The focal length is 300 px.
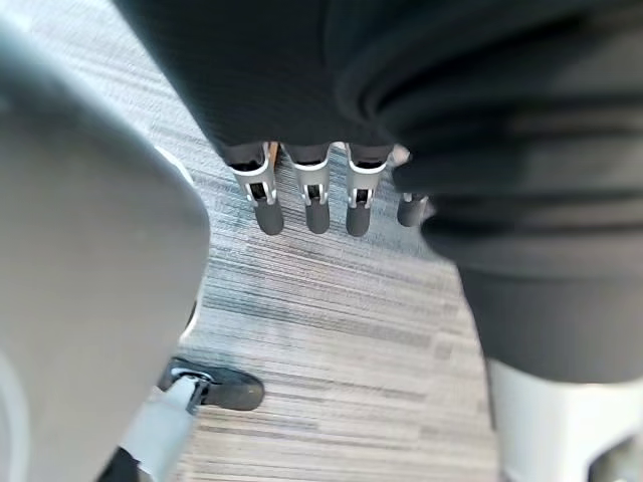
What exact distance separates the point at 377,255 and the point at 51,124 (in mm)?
558

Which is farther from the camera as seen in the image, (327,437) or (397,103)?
(327,437)

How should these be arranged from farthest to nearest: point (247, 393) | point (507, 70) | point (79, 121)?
point (247, 393)
point (79, 121)
point (507, 70)

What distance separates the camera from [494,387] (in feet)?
0.247

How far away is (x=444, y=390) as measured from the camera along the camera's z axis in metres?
0.648

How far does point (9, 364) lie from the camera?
2.77 inches

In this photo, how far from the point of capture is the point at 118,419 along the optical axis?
0.106 m

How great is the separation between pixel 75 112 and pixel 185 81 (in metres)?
0.033

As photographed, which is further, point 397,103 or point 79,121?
point 79,121

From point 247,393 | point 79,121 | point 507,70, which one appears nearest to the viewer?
point 507,70

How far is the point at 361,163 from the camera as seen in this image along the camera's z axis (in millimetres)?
152

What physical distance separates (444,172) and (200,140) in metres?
0.558

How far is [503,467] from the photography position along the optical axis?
8.0 centimetres

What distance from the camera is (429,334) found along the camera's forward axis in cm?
63.7

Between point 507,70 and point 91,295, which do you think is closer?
point 507,70

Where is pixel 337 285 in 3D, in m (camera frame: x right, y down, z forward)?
(0.013, 0.070, 0.593)

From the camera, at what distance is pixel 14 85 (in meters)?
0.067

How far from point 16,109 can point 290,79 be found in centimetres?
6.1

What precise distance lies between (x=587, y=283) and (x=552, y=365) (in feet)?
0.066

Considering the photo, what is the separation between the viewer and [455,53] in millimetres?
48

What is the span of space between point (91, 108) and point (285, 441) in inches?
24.99

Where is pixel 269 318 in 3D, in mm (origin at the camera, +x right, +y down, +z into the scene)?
(-114, 130, 572)

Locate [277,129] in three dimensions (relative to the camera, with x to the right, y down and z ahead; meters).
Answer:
(-0.015, -0.034, 0.086)
